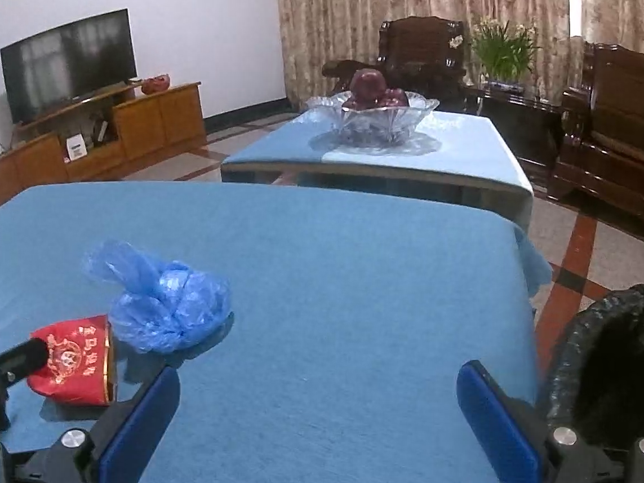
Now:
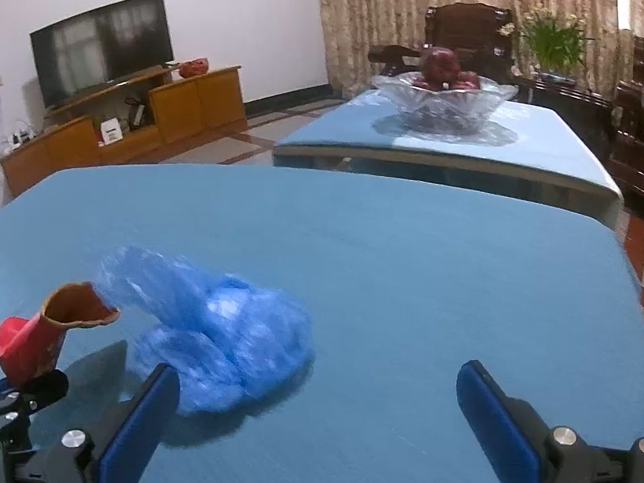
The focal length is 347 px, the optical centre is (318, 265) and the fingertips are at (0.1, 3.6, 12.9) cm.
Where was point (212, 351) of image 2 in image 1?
[162, 310]
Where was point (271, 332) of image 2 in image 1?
[202, 299]
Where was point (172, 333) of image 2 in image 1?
[135, 297]
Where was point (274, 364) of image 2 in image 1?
[203, 320]
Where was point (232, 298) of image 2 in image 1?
[176, 276]
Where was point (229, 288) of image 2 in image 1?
[174, 270]
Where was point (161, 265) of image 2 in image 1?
[130, 250]
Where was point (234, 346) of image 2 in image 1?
[176, 307]
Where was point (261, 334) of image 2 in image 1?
[194, 299]
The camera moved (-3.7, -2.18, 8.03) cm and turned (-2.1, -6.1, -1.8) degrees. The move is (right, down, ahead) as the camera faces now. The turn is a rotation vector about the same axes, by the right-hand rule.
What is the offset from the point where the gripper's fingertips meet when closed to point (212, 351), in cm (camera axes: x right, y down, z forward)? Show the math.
Same point in image 1: (162, 310)
Lens distortion: noticeable, but triangulation still works here
Corrected for the turn = (162, 310) rotated by (2.1, 6.1, 1.8) degrees = (204, 291)
Shift in y = 291 - 351 = -60 px
Pixels from centre = 291 - 265 = 26 px
Depth = (focal length * move down - pixels from centre * move ahead) / shift = (347 * (-2.18) - 26 * 8.03) / (-60) = (-756.46 - 208.78) / (-60) = -965.24 / (-60) = 16.1 cm
Right of the camera ≈ -5.2 cm
Down from the camera ≈ 4.2 cm
Offset = (right, down, depth) - fingertips = (-5.2, 4.2, 16.1) - (0.1, 3.6, 12.9) = (-5.3, 0.6, 3.2) cm
Between the fingers? no
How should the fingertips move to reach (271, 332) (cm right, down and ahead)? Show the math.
Same point in image 1: (202, 299)
Lens distortion: small
Corrected for the turn = (202, 299) rotated by (2.1, 6.1, 1.8) degrees = (241, 282)
Shift in y = 282 - 332 = -50 px
Pixels from centre = 282 - 265 = 17 px
Depth = (focal length * move down - pixels from centre * move ahead) / shift = (347 * (-2.18) - 17 * 8.03) / (-50) = (-756.46 - 136.51) / (-50) = -892.97 / (-50) = 17.9 cm
Right of the camera = (x - centre x) * depth / focal length = (271 - 318) * 17.9 / 347 = -2.4 cm
Down from the camera = (y - centre y) * depth / focal length = (332 - 265) * 17.9 / 347 = 3.5 cm
Offset = (right, down, depth) - fingertips = (-2.4, 3.5, 17.9) - (0.1, 3.6, 12.9) = (-2.5, -0.1, 5.0) cm
Between the fingers? no
